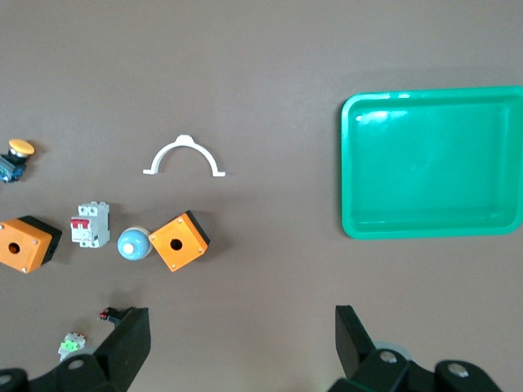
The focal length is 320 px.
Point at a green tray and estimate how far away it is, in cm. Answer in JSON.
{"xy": [431, 157], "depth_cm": 58.3}
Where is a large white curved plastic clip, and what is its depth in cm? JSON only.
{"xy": [184, 140], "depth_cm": 57.7}
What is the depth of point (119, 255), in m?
0.629
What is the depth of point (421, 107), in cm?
56.8
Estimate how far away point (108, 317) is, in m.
0.627
